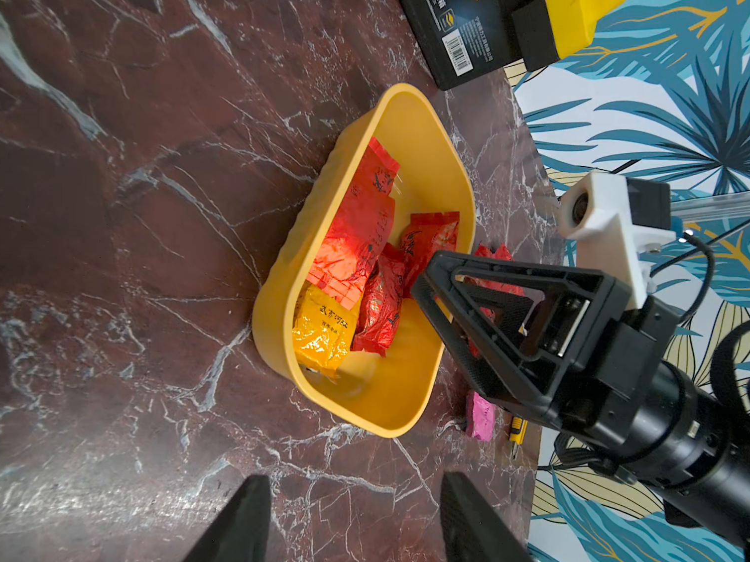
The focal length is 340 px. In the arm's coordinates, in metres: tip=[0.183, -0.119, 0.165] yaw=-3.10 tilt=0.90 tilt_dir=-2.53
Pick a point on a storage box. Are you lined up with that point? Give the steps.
Storage box: pixel (276, 331)
Where the gripper would land if lowered straight down: (165, 381)
Offset right in the image ≈ 0.041 m
Offset up in the image ≈ 0.029 m
Image right, in the arm's axes = (cos(yaw), sin(yaw)) = (cos(-3.10), sin(-3.10)) = (-0.999, -0.042)
Image up, in the arm's axes = (-sin(yaw), cos(yaw)) = (0.042, -0.999)
Move = offset right × image right + offset up × image up = 0.041 × (-0.999, -0.042) + 0.029 × (0.042, -0.999) = (-0.040, -0.031) m
New position = tip + move = (0.183, -0.119) + (-0.040, -0.031) = (0.143, -0.150) m
Distance to move = √((-0.040)² + (-0.031)²) = 0.051 m
Lined up (within 0.02 m)? 0.051 ≥ 0.02, so no
